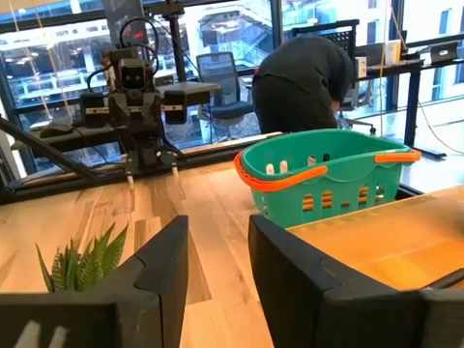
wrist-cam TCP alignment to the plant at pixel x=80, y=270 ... left 4.0 inches, down 4.1 inches
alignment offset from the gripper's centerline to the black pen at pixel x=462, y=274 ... right 10.4 inches, down 5.9 inches
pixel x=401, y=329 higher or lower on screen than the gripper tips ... lower
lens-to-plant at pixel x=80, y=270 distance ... 9.9 inches
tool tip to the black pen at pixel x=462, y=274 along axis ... 6.4 inches
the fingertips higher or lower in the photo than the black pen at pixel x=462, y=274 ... higher
